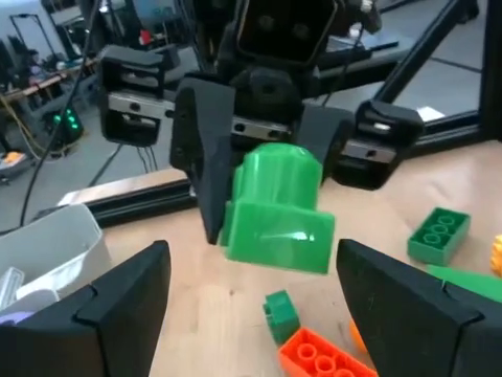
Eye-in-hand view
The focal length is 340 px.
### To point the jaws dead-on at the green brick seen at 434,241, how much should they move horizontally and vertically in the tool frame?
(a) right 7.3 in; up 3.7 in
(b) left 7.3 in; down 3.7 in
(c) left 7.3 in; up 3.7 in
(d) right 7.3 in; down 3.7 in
(d) right 7.3 in; down 3.7 in

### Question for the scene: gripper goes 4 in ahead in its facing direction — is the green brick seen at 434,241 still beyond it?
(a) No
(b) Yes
(b) Yes

